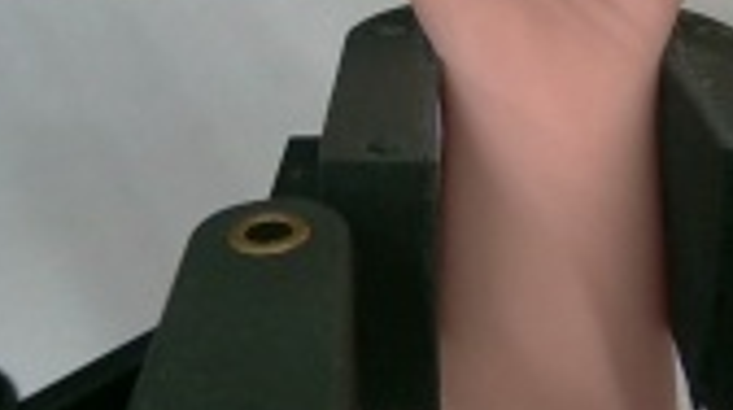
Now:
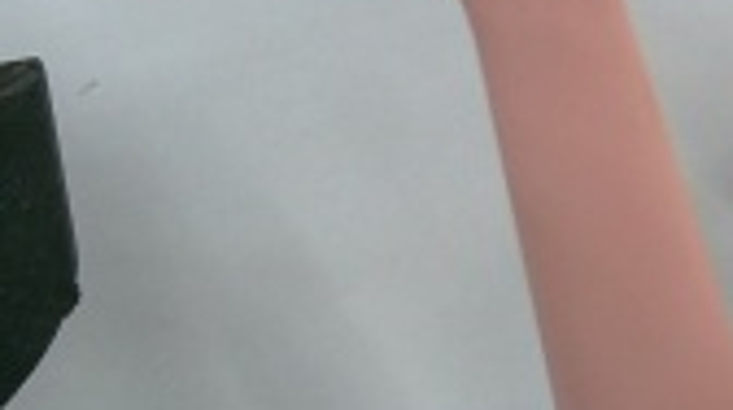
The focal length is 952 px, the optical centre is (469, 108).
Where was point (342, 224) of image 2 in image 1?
[254, 103]
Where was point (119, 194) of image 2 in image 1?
[1, 74]
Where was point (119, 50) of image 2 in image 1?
out of view
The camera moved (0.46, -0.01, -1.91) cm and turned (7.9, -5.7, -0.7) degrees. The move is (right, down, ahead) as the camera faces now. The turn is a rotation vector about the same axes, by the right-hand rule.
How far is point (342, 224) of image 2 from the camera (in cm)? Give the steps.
Same point in image 1: (254, 103)
Lens distortion: small
With the camera's turn undone = (254, 103) rotated by (-7.9, 5.7, 0.7) degrees = (350, 232)
Parallax in x = 350 - 342 = 8 px, too small to triangulate
Depth by eye ~ 27.8 cm
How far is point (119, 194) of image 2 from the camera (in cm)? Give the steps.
Same point in image 1: (1, 74)
Lens distortion: small
With the camera's turn undone = (1, 74) rotated by (-7.9, 5.7, 0.7) degrees = (112, 199)
Parallax in x = 112 - 119 = -7 px, too small to triangulate
Depth by eye ~ 29.5 cm
